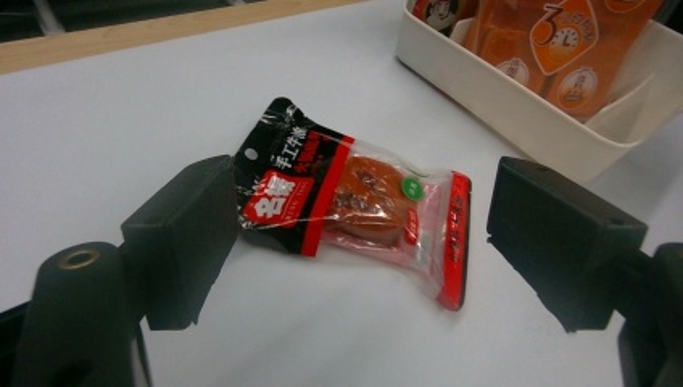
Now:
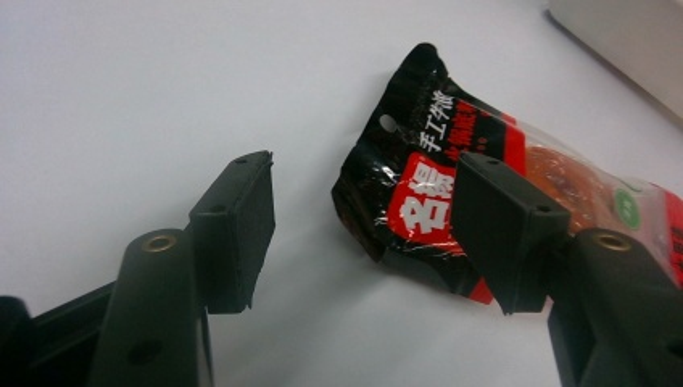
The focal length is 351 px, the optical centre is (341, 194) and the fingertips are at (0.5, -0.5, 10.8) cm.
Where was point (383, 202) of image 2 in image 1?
[243, 203]
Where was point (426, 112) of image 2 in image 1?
[283, 142]
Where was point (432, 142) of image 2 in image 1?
[286, 162]
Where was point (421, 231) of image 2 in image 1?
[266, 217]
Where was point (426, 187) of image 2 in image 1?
[275, 191]
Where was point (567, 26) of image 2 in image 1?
[410, 66]
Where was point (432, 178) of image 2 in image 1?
[280, 184]
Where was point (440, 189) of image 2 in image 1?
[284, 191]
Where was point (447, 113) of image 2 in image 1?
[300, 141]
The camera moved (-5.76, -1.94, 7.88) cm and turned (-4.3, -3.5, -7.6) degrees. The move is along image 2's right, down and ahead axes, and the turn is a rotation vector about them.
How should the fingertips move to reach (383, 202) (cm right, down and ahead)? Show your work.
In image 1: (243, 203)
Lens distortion: small
With the camera's turn undone = (243, 203) rotated by (4.3, 3.5, 7.6) degrees = (267, 165)
Shift in x = 267 − 383 = -116 px
Pixels from centre = 267 − 341 = -74 px
Depth = (focal length × move right − pixels from centre × move ahead) ÷ shift = (351 × (-5.76) − (-74) × 7.88) ÷ (-116) = (-2021.76 − (-583.12)) ÷ (-116) = -1438.64 ÷ (-116) = 12.4 cm
Right of the camera = (x − centre x) × depth ÷ focal length = (383 − 341) × 12.4 ÷ 351 = 1.5 cm
Down from the camera = (y − centre y) × depth ÷ focal length = (202 − 194) × 12.4 ÷ 351 = 0.3 cm
Offset = (right, down, depth) − fingertips = (1.5, 0.3, 12.4) − (0.5, -0.5, 10.8) = (1.0, 0.8, 1.6) cm
Between the fingers? maybe
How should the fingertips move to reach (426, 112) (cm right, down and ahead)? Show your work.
In image 1: (283, 142)
Lens distortion: small
With the camera's turn undone = (283, 142) rotated by (4.3, 3.5, 7.6) degrees = (313, 109)
Shift in x = 313 − 426 = -113 px
Pixels from centre = 313 − 341 = -28 px
Depth = (focal length × move right − pixels from centre × move ahead) ÷ shift = (351 × (-5.76) − (-28) × 7.88) ÷ (-113) = (-2021.76 − (-220.64)) ÷ (-113) = -1801.12 ÷ (-113) = 15.9 cm
Right of the camera = (x − centre x) × depth ÷ focal length = (426 − 341) × 15.9 ÷ 351 = 3.9 cm
Down from the camera = (y − centre y) × depth ÷ focal length = (112 − 194) × 15.9 ÷ 351 = -3.7 cm
Offset = (right, down, depth) − fingertips = (3.9, -3.7, 15.9) − (0.5, -0.5, 10.8) = (3.4, -3.2, 5.1) cm
Between the fingers? no
